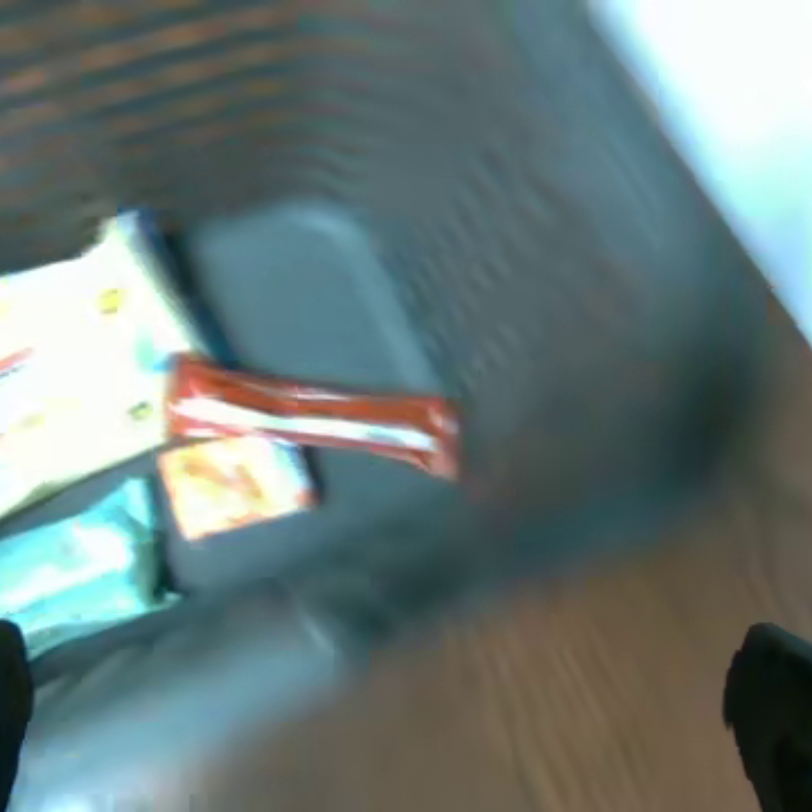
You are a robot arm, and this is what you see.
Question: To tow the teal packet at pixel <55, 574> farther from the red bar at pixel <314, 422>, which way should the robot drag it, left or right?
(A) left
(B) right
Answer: (A) left

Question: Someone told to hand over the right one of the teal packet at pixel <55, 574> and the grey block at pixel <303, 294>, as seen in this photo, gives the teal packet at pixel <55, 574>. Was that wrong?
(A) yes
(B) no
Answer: (A) yes

